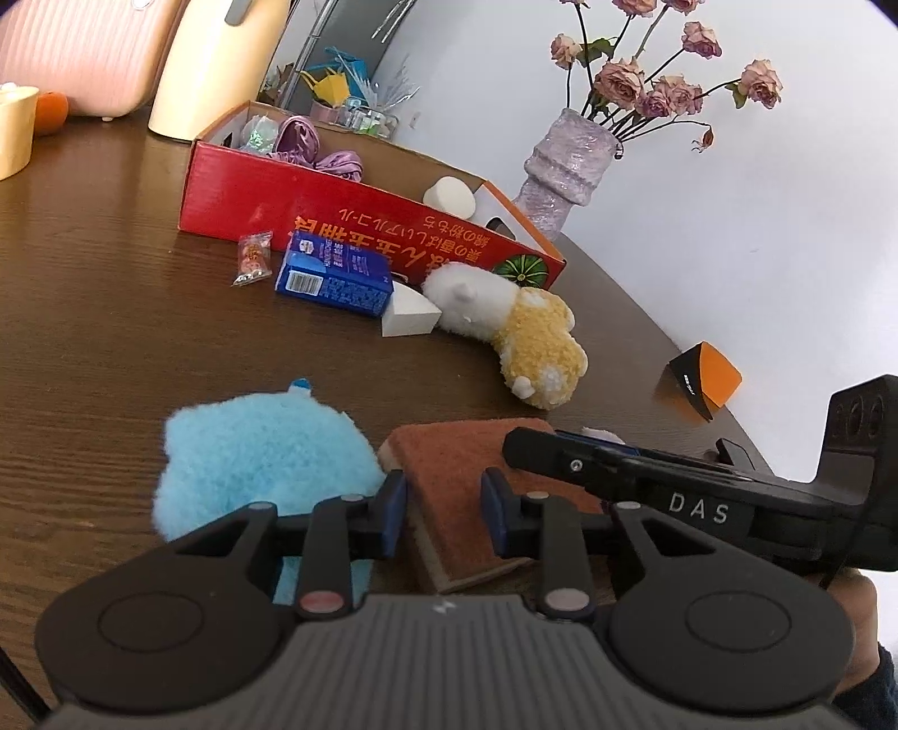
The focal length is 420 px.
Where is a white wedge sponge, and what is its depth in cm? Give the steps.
Location: (407, 320)
Endpoints: (404, 336), (419, 293)
Size in pixels = sqrt((419 - 404)^2 + (336 - 293)^2) = 46 px
True size ≈ 3.2 cm
Distance = focal length * true size / size in pixels = 420 * 3.2 / 46 = 29.2 cm
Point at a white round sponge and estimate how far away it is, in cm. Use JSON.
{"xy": [449, 197], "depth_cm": 46.8}
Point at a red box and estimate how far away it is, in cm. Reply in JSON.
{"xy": [348, 214], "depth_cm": 27.8}
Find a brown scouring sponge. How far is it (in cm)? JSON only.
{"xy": [466, 478], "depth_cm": 15.9}
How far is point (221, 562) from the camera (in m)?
0.064
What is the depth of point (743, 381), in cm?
56.9
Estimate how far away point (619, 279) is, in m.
0.798
